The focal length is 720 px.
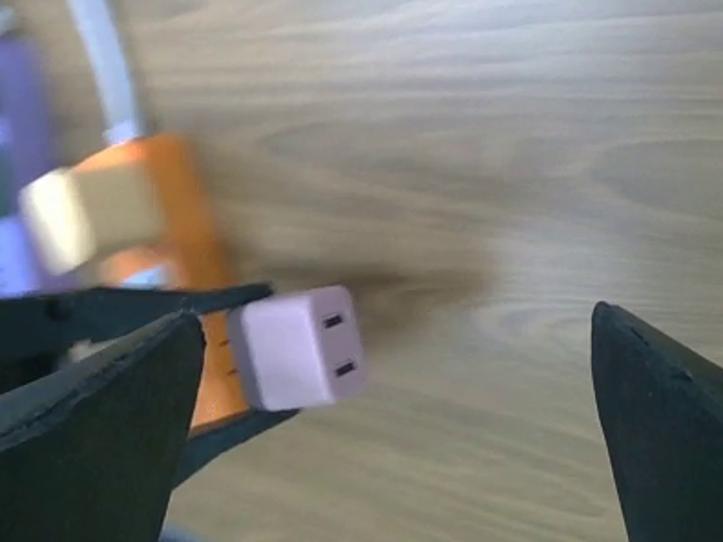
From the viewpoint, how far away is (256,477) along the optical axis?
0.420 m

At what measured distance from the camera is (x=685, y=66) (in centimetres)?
23.8

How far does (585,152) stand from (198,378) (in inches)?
6.94

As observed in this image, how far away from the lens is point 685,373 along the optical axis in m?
0.101

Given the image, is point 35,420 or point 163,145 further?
point 163,145

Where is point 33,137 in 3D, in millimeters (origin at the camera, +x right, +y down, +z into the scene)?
(-189, -78, 428)

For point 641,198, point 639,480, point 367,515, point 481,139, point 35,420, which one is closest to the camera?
point 35,420

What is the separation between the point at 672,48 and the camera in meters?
0.239

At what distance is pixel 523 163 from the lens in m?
0.281

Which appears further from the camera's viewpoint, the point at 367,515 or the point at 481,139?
the point at 367,515

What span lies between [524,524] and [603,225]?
0.145 metres

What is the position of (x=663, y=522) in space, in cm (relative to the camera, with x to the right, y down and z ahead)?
(4.5, 3.7, 10.5)

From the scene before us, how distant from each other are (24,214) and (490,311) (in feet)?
0.914

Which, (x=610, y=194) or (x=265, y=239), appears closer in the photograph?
(x=610, y=194)

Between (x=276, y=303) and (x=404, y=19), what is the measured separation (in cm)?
12.8

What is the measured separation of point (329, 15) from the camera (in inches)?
12.28

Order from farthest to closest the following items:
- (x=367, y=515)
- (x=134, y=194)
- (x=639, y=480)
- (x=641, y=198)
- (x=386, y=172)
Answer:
1. (x=367, y=515)
2. (x=134, y=194)
3. (x=386, y=172)
4. (x=641, y=198)
5. (x=639, y=480)

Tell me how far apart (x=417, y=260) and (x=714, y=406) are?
23.5cm

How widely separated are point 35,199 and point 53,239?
20 mm

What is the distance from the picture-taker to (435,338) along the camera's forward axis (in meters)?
0.327

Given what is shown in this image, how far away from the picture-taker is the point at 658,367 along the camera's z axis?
0.346 feet

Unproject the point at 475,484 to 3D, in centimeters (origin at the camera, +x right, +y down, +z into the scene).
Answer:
(5.3, 9.9, 33.7)

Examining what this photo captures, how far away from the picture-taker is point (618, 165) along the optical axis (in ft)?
0.855
